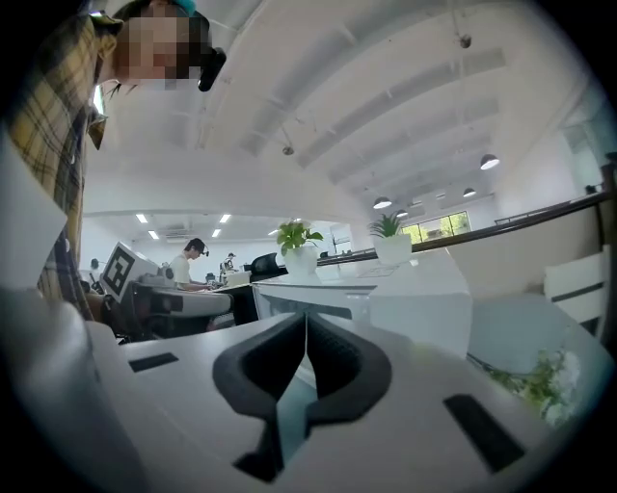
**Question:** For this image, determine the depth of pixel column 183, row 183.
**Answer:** Pixel column 183, row 183 sits about 202 centimeters away.

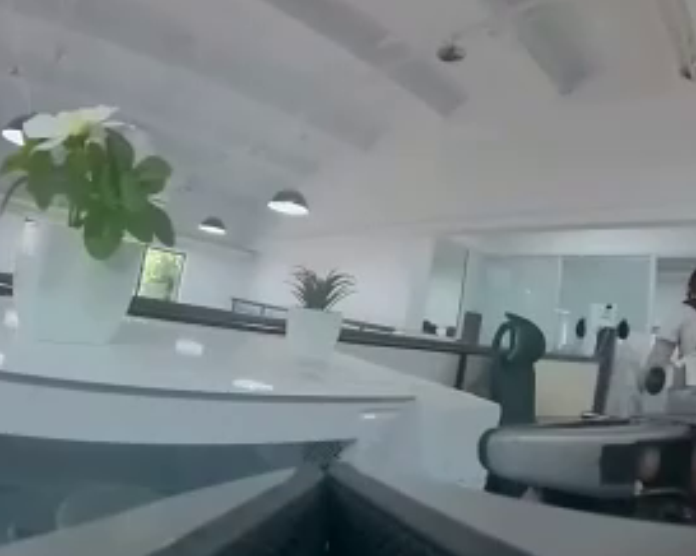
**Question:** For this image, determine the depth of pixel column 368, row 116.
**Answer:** Pixel column 368, row 116 sits about 444 centimeters away.

